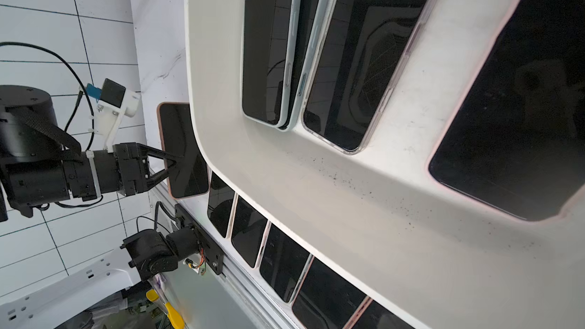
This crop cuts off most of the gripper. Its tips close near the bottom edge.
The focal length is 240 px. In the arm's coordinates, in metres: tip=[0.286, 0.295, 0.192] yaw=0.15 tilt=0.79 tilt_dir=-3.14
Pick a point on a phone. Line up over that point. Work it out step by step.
Phone: pixel (188, 173)
Spot straight below the gripper: (405, 203)
Offset right in the image: about -0.318 m
Offset up in the image: about -0.031 m, ignoring height (the point only appears above the landing spot because of the viewpoint)
Image right, in the arm's axes = (cos(yaw), sin(yaw)) = (cos(0.15), sin(0.15)) = (0.989, 0.149)
Image up, in the arm's axes = (-sin(yaw), cos(yaw)) = (-0.149, 0.989)
Move = offset right * image right + offset up * image up = -0.318 * (0.989, 0.149) + (-0.031) * (-0.149, 0.989) = (-0.310, -0.078) m
New position = tip + move = (0.286, 0.295) + (-0.310, -0.078) = (-0.024, 0.217) m
Length of the move = sqrt((-0.310)^2 + (-0.078)^2) = 0.320 m
Lined up before moving (within 0.02 m)? 0.320 >= 0.02, so no
